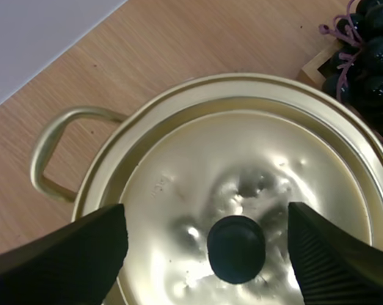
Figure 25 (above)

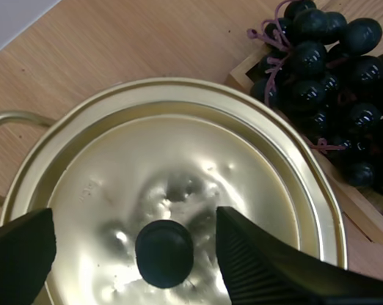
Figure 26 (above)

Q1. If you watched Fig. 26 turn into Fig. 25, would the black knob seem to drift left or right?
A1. right

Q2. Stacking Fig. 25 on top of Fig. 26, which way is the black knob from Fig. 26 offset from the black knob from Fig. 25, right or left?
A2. left

